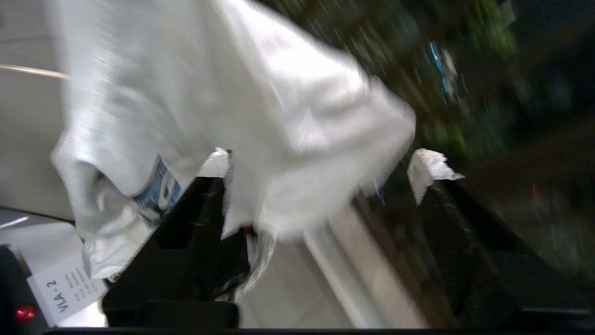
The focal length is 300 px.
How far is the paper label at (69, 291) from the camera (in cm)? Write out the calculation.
True span: about 9.6 cm
Edge pixels: (56, 264), (79, 310)
Apparent span = sqrt((79 - 56)^2 + (310 - 264)^2) = 51 px
Distance = focal length * true span / apparent span = 300 * 9.6 / 51 = 56.5 cm
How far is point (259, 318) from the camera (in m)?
0.918
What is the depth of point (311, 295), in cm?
101.5
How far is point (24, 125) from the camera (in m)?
0.859
